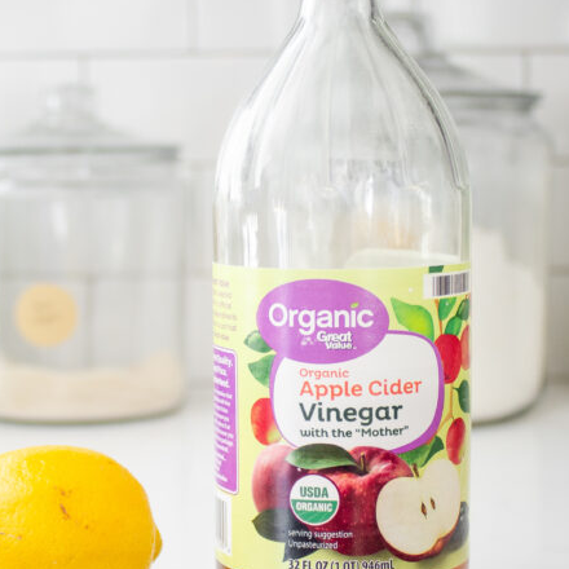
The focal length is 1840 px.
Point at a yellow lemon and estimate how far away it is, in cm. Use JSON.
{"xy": [45, 542], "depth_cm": 69.9}
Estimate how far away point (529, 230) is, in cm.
105.6
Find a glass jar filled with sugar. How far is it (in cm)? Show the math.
Pixel: (70, 270)
Endpoints: (67, 85), (70, 422)
Size in pixels = sqrt((70 - 67)**2 + (422 - 85)**2) = 337 px
Physical size ~ 19.7 cm
Depth = focal length * physical size / size in pixels = 1840 * 19.7 / 337 = 107.6 cm
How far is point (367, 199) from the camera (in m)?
0.765
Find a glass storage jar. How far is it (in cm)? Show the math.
Pixel: (498, 225)
Endpoints: (419, 20), (523, 409)
Size in pixels = sqrt((523 - 419)**2 + (409 - 20)**2) = 403 px
Physical size ~ 22.8 cm
Depth = focal length * physical size / size in pixels = 1840 * 22.8 / 403 = 104.1 cm
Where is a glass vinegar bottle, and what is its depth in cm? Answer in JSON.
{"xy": [340, 334], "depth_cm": 67.6}
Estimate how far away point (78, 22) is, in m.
1.139
